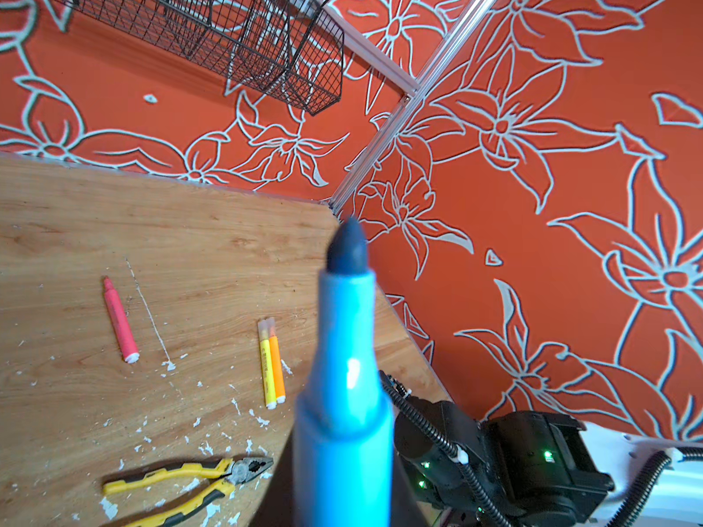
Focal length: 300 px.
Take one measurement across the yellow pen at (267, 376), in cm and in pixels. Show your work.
Actual span ≈ 13.3 cm
Edges: (262, 320), (271, 409)
Span in the image = √((271 - 262)² + (409 - 320)²) = 89 px
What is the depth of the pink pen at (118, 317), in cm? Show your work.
Actual span ≈ 12.3 cm
Edges: (105, 276), (133, 362)
Span in the image = √((133 - 105)² + (362 - 276)²) = 90 px
Depth = focal length × actual span / span in the image = 300 × 12.3 / 90 = 41.0 cm
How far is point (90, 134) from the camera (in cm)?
50.7
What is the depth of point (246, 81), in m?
0.56
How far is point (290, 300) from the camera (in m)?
0.59
